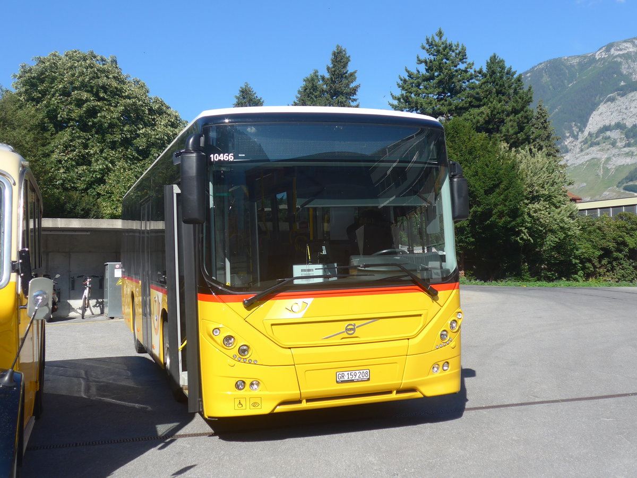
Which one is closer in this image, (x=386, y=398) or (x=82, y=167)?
(x=386, y=398)

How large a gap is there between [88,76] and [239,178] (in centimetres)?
3627

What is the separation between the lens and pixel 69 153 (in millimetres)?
37312

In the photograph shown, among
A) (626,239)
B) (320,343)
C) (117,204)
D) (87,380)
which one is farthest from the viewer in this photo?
(626,239)

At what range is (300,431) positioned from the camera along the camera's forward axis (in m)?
6.26

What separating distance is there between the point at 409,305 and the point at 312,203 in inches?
51.3

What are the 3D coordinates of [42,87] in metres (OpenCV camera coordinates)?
(-16.47, -9.02, 38.31)

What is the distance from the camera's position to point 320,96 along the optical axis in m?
66.4

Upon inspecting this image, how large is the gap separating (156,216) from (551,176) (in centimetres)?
4203

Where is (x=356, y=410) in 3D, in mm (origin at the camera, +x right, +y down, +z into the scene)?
(428, 1903, 7133)

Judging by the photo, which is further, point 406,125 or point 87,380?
point 87,380

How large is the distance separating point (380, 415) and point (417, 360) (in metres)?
1.18

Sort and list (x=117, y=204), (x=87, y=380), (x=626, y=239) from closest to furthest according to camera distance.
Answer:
(x=87, y=380) < (x=117, y=204) < (x=626, y=239)

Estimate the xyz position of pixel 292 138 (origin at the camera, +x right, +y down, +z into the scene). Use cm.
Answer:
(-24, -92, 589)

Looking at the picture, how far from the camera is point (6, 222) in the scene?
4.56 m

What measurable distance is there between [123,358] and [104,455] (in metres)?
6.17

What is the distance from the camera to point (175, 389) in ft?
24.8

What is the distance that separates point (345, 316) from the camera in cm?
573

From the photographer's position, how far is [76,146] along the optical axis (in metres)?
37.3

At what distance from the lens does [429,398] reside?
7.67 meters

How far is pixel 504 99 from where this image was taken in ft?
190

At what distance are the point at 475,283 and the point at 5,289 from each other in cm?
3883
